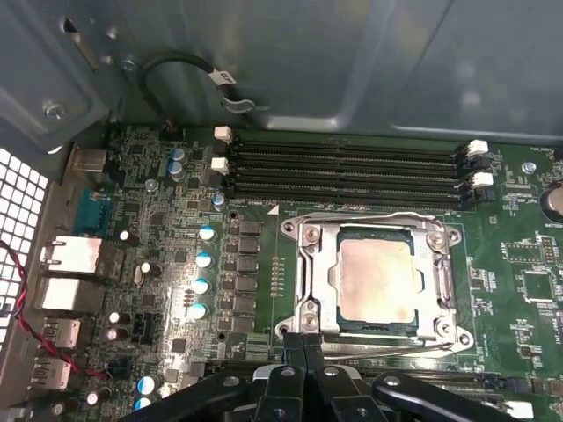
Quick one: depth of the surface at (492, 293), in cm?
19 centimeters.
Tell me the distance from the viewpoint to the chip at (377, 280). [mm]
182 millimeters.
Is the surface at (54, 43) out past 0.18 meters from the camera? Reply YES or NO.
NO.
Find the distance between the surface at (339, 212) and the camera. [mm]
202 millimeters.
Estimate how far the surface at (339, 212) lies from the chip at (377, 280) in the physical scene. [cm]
4 centimeters.
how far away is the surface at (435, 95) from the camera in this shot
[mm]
183 millimeters.
